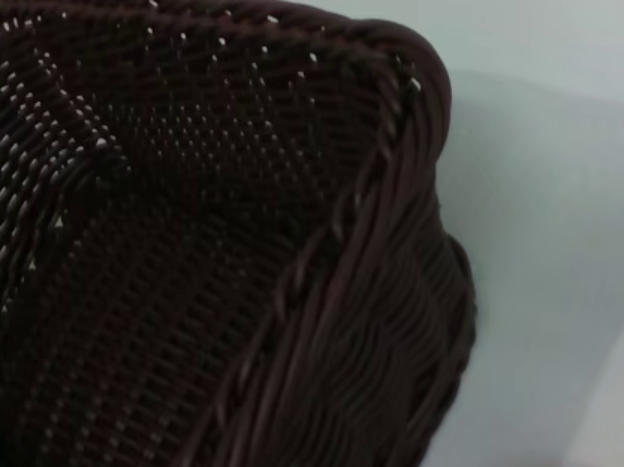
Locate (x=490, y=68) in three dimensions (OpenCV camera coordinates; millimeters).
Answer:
(93, -86, 465)

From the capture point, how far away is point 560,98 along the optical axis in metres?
0.429

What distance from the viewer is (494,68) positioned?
463 mm

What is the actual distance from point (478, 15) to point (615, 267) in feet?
0.593

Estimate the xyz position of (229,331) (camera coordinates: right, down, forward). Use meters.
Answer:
(-0.042, 0.051, 0.476)

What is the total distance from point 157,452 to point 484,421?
0.568 ft

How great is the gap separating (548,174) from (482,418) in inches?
4.59

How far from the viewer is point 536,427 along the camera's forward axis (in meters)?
0.364

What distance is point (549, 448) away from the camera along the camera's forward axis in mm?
357

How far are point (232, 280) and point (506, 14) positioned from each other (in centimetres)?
20.5

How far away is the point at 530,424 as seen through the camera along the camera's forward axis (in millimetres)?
366

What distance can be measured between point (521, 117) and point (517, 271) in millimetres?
84

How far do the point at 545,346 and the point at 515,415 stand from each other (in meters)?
0.031

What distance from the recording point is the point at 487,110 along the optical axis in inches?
17.82

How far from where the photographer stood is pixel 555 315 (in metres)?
0.378

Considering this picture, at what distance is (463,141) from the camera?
1.480 feet

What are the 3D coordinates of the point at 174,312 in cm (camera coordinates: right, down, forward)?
(-7.5, 4.3, 50.6)

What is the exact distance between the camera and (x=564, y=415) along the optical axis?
14.15 inches
